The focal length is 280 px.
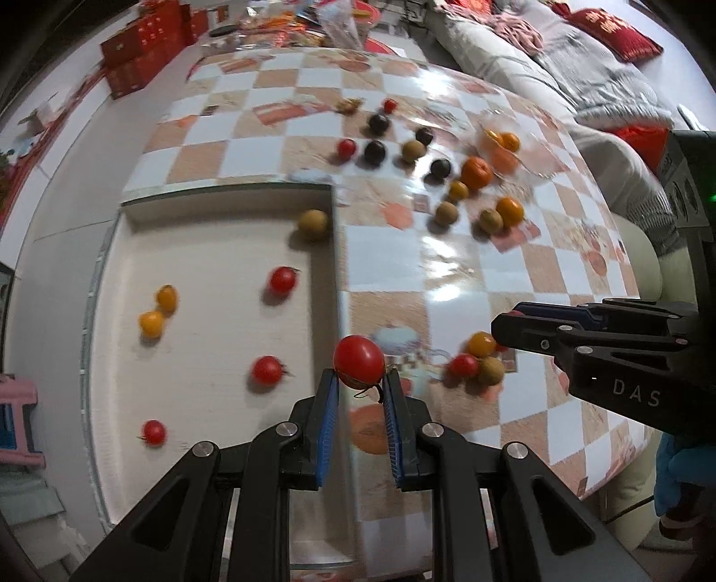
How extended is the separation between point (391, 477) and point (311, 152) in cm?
32.1

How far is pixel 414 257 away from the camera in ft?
0.806

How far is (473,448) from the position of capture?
0.226 ft

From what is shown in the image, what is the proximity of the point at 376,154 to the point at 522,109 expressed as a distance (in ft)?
1.414

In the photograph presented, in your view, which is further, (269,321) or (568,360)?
(269,321)

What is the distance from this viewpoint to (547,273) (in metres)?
0.272

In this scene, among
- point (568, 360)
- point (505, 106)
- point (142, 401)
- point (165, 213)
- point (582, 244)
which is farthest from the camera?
point (505, 106)

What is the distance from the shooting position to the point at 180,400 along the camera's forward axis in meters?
0.171

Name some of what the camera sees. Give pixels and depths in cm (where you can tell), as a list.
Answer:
- orange (476, 172): 26.0 cm
- brown longan (313, 224): 21.2 cm
- sofa (581, 90)
- red cherry tomato (359, 361): 11.2 cm

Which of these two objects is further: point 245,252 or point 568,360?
point 245,252

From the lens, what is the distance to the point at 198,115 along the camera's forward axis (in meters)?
0.261

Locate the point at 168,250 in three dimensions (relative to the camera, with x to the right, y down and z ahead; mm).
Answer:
(-176, -50, 205)

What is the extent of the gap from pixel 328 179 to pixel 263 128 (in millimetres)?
120

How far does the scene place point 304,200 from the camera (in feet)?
0.737

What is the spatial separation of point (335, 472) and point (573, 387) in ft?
0.545

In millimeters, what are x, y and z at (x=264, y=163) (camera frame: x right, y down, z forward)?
(-101, -149, 251)

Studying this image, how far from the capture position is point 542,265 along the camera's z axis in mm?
274

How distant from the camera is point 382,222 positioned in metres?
0.251
